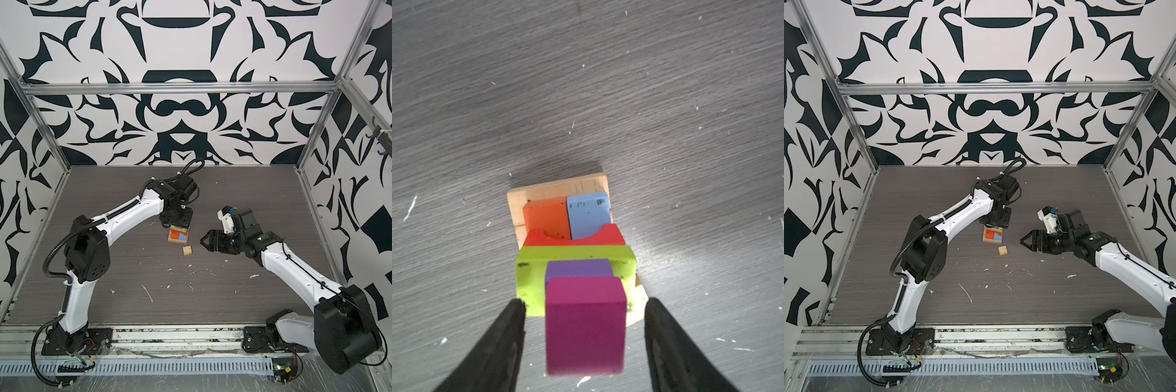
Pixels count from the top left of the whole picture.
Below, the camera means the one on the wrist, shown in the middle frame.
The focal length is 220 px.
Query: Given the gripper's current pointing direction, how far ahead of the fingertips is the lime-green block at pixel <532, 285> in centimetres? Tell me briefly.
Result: Roughly 1.6 cm.
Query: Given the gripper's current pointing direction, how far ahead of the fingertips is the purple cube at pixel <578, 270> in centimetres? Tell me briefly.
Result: Roughly 1.0 cm.
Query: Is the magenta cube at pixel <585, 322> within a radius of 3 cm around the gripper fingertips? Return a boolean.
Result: true
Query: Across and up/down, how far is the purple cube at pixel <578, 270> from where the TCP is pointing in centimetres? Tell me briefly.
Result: You'd go 0.0 cm left and 1.4 cm up.
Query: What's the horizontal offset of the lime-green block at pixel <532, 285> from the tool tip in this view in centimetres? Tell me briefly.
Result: That's 2.3 cm left.
